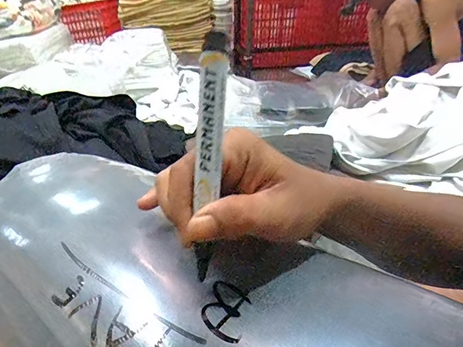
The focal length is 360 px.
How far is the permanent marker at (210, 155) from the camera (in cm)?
20.1
